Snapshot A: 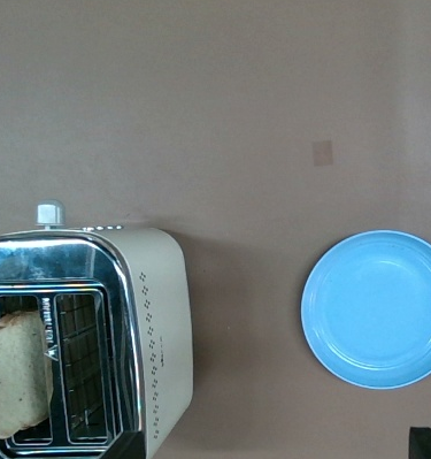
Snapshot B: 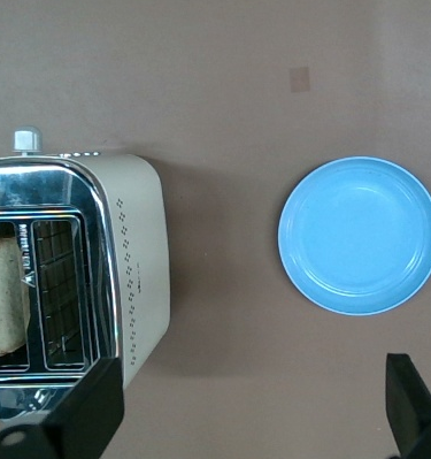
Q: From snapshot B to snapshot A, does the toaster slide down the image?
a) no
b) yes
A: b
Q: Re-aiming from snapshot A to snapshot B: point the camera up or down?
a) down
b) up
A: a
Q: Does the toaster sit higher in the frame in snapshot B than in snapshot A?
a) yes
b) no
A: a
